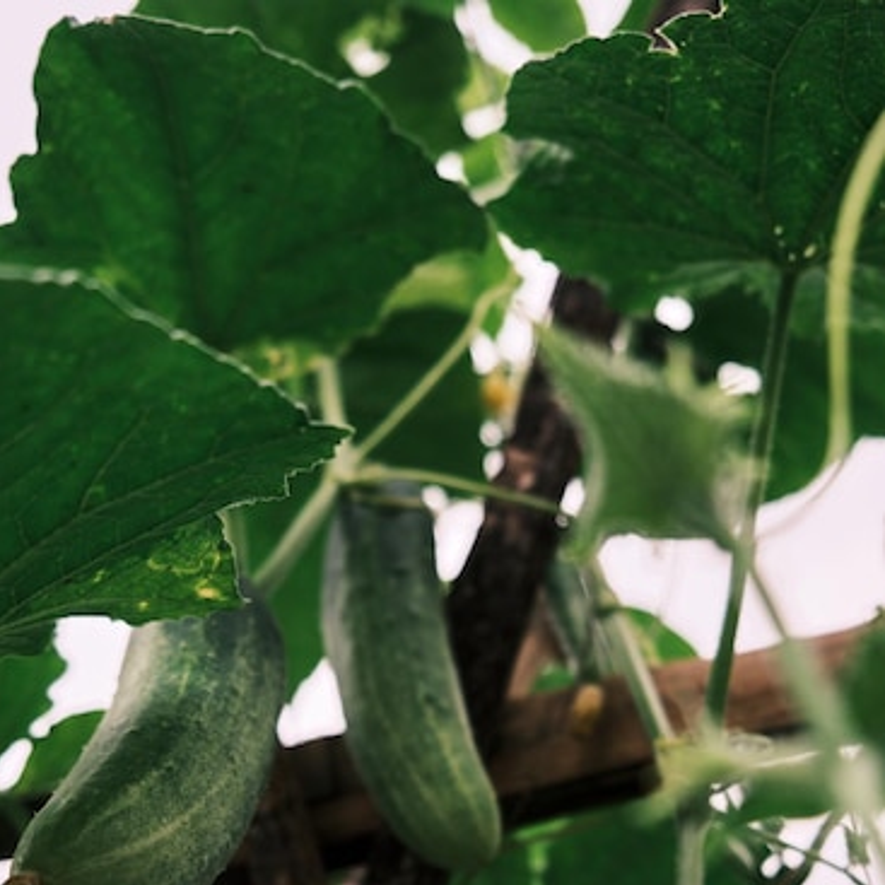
Quick one: depth of the large green leaf @ (220, 186)?
around 0.958 m

Quick one: depth of the green stem @ (753, 495)?
around 0.790 m

Quick one: depth of the cucumber @ (403, 686)?
around 0.905 m

Quick one: depth of the spot at pixel (102, 95)?
around 0.932 m

Quick one: depth of the spot at pixel (722, 88)?
around 0.828 m

Quick one: depth of the spot at pixel (15, 722)?
around 0.986 m

Depth estimate for the spot at pixel (770, 170), please.
around 0.839 m

How far is the green stem @ (753, 495) located from the cucumber @ (403, 686)?
around 0.170 m

